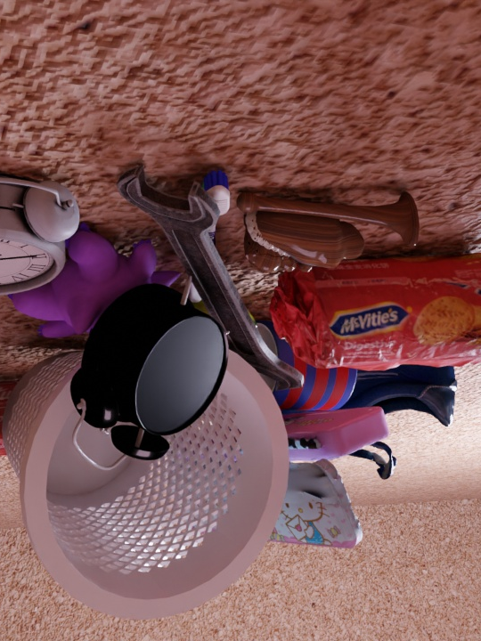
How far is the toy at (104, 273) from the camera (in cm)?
51.7
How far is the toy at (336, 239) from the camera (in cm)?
47.1
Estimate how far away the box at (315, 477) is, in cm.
68.1
